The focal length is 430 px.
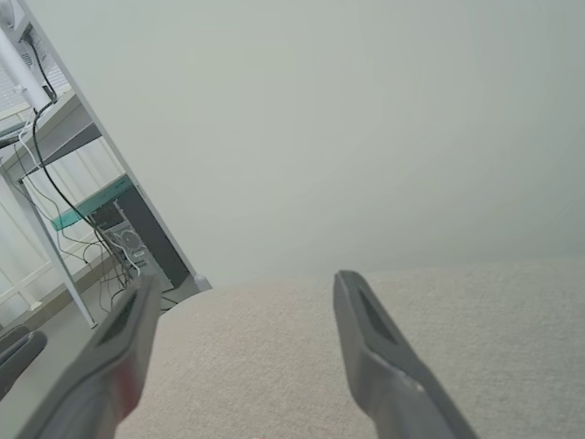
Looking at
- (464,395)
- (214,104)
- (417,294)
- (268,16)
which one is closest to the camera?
(464,395)

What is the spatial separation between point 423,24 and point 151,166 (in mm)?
616

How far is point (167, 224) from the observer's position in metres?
1.005

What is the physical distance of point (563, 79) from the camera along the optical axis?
50.7 centimetres

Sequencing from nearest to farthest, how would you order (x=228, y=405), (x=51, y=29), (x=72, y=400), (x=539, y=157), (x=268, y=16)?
(x=72, y=400) < (x=228, y=405) < (x=539, y=157) < (x=268, y=16) < (x=51, y=29)

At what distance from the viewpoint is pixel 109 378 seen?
7.1cm

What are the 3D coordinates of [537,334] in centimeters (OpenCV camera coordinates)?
(14.4, 6.8, 26.8)

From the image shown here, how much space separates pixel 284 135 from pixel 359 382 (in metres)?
0.663

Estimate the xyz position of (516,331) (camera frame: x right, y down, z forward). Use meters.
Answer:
(0.136, 0.070, 0.277)

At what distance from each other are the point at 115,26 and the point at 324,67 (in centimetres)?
42.5

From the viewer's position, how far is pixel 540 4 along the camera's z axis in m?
0.485

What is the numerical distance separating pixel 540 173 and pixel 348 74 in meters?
0.275

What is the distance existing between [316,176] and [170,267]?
1.071m

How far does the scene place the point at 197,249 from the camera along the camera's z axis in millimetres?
1008

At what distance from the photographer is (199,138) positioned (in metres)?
0.824

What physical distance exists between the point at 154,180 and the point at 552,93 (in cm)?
74.3

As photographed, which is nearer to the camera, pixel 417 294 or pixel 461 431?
pixel 461 431

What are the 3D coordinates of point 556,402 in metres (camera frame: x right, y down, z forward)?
(0.128, 0.090, 0.218)

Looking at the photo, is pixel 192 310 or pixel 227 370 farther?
pixel 192 310

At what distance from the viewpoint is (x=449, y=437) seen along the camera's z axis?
0.218ft

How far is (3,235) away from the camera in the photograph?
2.166 m

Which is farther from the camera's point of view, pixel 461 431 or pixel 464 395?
pixel 464 395

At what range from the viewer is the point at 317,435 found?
0.260 metres
